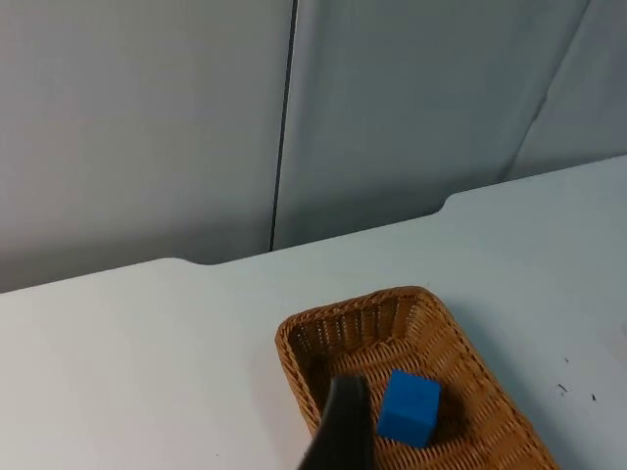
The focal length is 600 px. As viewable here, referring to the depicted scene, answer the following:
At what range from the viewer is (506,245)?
838mm

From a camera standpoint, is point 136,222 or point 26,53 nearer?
point 26,53

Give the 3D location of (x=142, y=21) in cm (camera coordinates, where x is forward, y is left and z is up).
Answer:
(54.9, 15.8, 20.4)

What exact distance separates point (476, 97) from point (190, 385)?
20.27 inches

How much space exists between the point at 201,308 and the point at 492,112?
0.479 meters

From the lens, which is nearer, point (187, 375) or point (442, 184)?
point (187, 375)

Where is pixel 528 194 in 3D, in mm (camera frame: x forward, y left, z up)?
(921, -322, 78)

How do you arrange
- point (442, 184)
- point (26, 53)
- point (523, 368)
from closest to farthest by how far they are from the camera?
point (26, 53), point (523, 368), point (442, 184)

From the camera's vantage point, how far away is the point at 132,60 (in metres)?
0.575

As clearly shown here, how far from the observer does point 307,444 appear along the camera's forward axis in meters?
0.605

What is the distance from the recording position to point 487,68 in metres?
0.767

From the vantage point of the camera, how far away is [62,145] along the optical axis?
62.2 cm

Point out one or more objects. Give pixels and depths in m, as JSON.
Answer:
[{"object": "basket", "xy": [294, 357], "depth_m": 0.595}, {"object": "cube", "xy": [409, 408], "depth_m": 0.572}]

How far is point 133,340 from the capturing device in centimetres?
66.4

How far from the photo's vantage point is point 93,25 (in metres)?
0.537

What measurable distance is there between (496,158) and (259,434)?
0.567 metres

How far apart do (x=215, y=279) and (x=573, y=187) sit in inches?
22.85

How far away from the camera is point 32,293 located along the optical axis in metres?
0.693
